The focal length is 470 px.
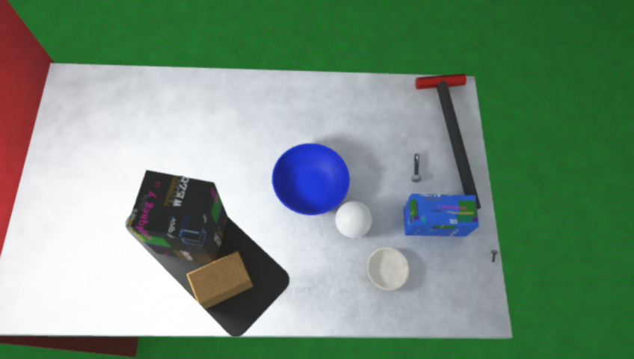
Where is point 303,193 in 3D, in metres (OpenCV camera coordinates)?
(-0.028, 0.028, 0.964)

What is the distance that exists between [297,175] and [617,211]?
163.8 cm

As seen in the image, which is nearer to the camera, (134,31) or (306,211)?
(306,211)

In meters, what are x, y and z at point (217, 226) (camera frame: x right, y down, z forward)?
(-0.125, 0.059, 0.595)

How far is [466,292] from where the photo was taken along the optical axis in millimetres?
908

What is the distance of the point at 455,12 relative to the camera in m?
2.335

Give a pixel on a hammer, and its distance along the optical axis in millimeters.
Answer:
(452, 125), 1017 millimeters

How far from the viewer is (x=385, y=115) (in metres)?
1.047

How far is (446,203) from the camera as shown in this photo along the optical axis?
89.5 cm

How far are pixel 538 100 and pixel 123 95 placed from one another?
1.832 meters

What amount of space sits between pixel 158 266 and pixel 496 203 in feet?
4.893

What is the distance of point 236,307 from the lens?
1.992 feet

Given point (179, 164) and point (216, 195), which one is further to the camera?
point (179, 164)

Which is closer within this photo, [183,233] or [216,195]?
[183,233]

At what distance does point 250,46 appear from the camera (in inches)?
86.50

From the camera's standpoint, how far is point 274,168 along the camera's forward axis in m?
0.934

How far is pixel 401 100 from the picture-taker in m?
1.063

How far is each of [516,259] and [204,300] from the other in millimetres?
1615

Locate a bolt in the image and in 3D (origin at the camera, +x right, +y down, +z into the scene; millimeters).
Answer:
[416,176], at (205, -7, 974)

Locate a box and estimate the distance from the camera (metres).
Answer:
[219, 280], 0.572 metres
